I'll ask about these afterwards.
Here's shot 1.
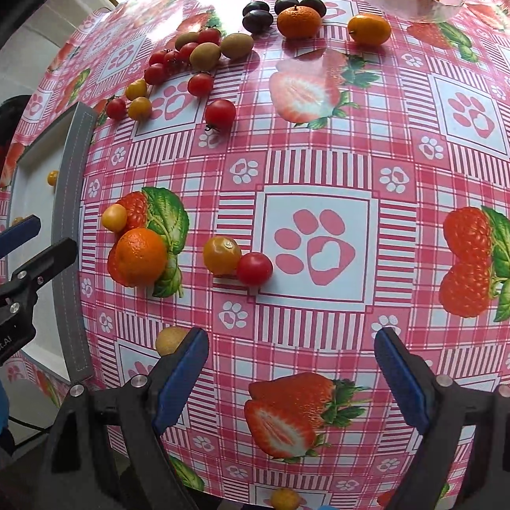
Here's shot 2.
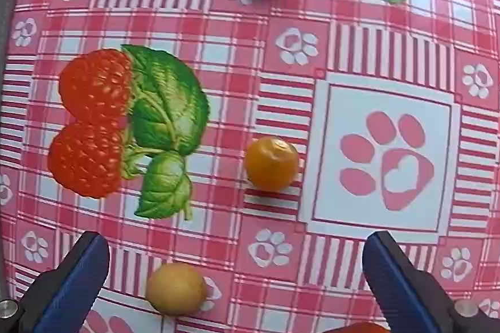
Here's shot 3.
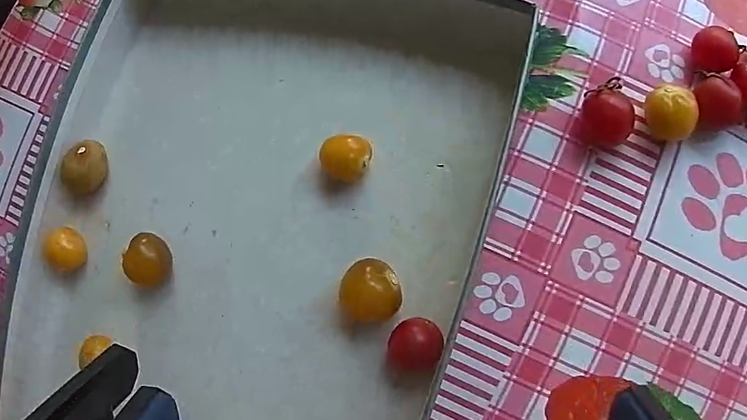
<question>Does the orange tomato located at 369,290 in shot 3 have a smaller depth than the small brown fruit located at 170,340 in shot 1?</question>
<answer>No</answer>
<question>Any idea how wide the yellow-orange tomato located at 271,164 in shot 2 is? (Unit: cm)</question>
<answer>Around 2.3 cm</answer>
